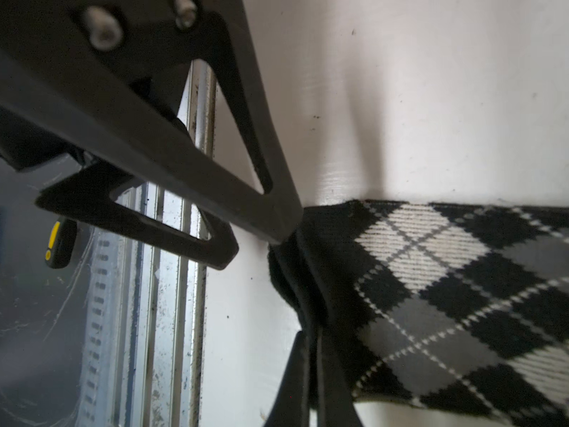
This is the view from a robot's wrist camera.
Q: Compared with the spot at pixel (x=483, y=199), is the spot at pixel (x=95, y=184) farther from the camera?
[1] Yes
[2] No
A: [1] Yes
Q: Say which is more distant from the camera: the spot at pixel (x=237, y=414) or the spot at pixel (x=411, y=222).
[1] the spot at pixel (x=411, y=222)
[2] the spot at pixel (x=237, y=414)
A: [2] the spot at pixel (x=237, y=414)
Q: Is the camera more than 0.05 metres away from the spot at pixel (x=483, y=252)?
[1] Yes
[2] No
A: [1] Yes
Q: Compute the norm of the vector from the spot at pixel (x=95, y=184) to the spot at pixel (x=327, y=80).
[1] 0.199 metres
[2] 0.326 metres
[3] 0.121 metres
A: [3] 0.121 metres
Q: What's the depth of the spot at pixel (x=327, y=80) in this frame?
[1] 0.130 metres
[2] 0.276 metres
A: [1] 0.130 metres
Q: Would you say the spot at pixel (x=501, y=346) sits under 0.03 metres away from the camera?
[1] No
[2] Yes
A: [1] No
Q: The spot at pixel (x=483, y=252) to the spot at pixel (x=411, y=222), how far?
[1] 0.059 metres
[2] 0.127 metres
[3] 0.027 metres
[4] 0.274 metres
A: [3] 0.027 metres
